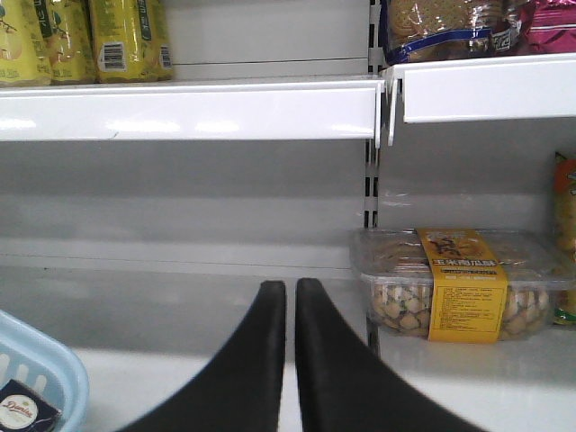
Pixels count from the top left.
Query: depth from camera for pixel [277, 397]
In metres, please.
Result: 0.071
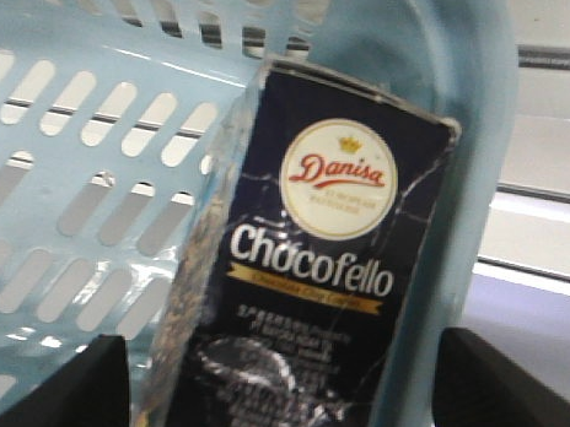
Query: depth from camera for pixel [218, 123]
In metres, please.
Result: 0.257
